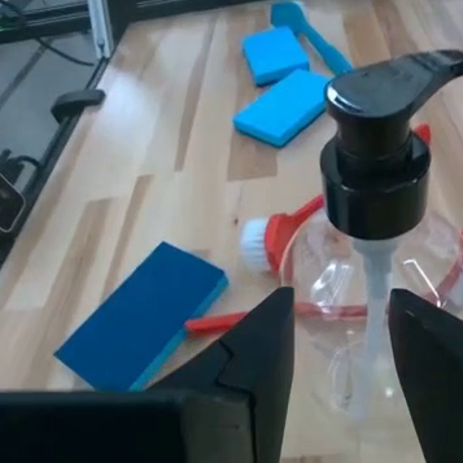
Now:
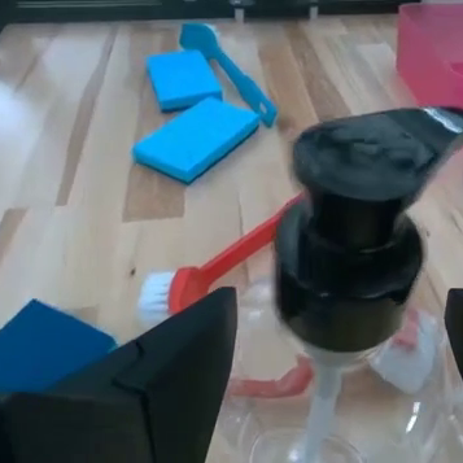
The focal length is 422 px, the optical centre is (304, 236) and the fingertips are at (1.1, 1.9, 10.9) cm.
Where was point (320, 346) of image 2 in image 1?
[361, 238]
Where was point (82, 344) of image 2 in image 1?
[199, 276]
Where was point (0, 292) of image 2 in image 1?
[139, 237]
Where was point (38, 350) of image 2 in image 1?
[168, 278]
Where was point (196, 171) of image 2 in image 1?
[287, 136]
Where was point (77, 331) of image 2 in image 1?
[195, 266]
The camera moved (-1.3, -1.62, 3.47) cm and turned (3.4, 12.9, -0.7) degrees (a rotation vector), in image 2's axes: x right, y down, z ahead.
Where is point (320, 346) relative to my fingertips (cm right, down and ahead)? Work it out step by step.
Same point in image 1: (361, 238)
Lens distortion: small
Without the rotation = (361, 238) rotated by (-3.4, -12.9, 0.7) degrees = (265, 263)
Shift in y = 263 − 346 = -83 px
Pixels from centre = 263 − 236 = 27 px
Depth = (focal length × move down − pixels from centre × move ahead) / shift = (422 × (-1.62) − 27 × 3.47) / (-83) = (-683.64 − 93.69) / (-83) = -777.33 / (-83) = 9.4 cm
Right of the camera = (x − centre x) × depth / focal length = (320 − 304) × 9.4 / 422 = 0.4 cm
Down from the camera = (y − centre y) × depth / focal length = (346 − 236) × 9.4 / 422 = 2.5 cm
From the fingertips = (right, down, depth) − fingertips = (0.4, 2.5, 9.4) − (1.1, 1.9, 10.9) = (-0.7, 0.6, -1.5) cm
Between the fingers? yes
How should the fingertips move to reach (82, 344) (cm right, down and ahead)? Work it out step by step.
Same point in image 1: (199, 276)
Lens distortion: small
Without the rotation = (199, 276) rotated by (-3.4, -12.9, 0.7) degrees = (88, 304)
Shift in y = 304 − 344 = -40 px
Pixels from centre = 304 − 236 = 68 px
Depth = (focal length × move down − pixels from centre × move ahead) / shift = (422 × (-1.62) − 68 × 3.47) / (-40) = (-683.64 − 235.96) / (-40) = -919.6 / (-40) = 23.0 cm
Right of the camera = (x − centre x) × depth / focal length = (82 − 304) × 23.0 / 422 = -12.1 cm
Down from the camera = (y − centre y) × depth / focal length = (344 − 236) × 23.0 / 422 = 5.9 cm
From the fingertips = (right, down, depth) − fingertips = (-12.1, 5.9, 23.0) − (1.1, 1.9, 10.9) = (-13.2, 4.0, 12.1) cm
Between the fingers? no
